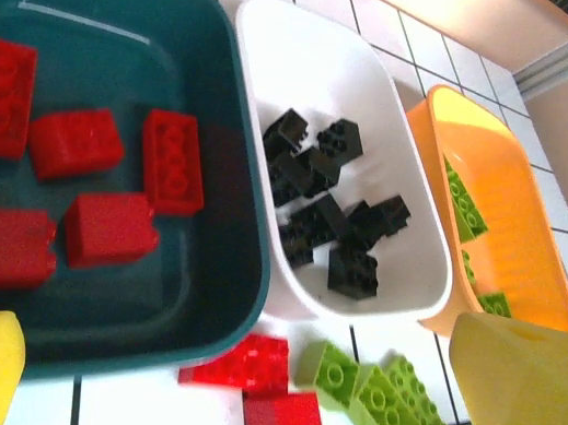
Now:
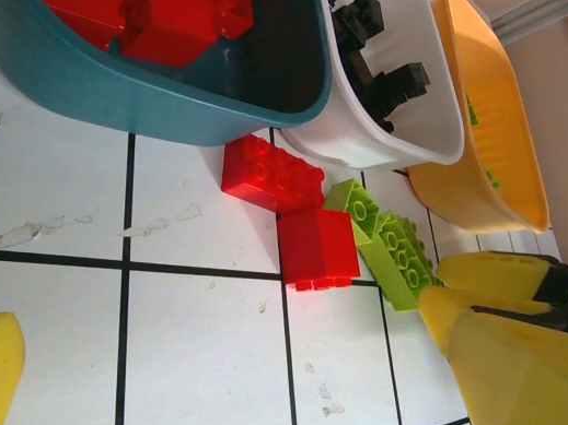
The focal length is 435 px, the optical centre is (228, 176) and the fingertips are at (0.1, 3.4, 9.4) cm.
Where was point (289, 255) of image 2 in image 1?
out of view
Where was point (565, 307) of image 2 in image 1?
out of view
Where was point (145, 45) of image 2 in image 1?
[87, 262]
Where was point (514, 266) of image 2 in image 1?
out of view
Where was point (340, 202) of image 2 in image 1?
[311, 371]
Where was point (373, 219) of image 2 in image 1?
[352, 381]
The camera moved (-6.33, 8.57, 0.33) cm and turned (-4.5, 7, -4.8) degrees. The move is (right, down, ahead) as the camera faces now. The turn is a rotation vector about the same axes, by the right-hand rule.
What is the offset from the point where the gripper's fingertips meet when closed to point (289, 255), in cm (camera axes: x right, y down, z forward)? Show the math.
In image 1: out of view, so can't triangulate
Depth ~ 25.0 cm
Right of the camera = (x - centre x) * depth / focal length = (289 - 228) * 25.0 / 435 = 3.5 cm
Down from the camera = (y - centre y) * depth / focal length = (255 - 176) * 25.0 / 435 = 4.5 cm
From the fingertips = (right, down, depth) - fingertips = (3.5, 4.5, 25.0) - (0.1, 3.4, 9.4) = (3.4, 1.1, 15.6) cm
Is that point where the fingertips would close? no
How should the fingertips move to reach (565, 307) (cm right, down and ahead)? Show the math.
In image 1: out of view, so can't triangulate
Depth ~ 21.3 cm
Right of the camera ~ 16.7 cm
Down from the camera ~ 6.5 cm
From the fingertips = (right, down, depth) - fingertips = (16.7, 6.5, 21.3) - (0.1, 3.4, 9.4) = (16.6, 3.1, 11.9) cm
Is that point where the fingertips would close? no
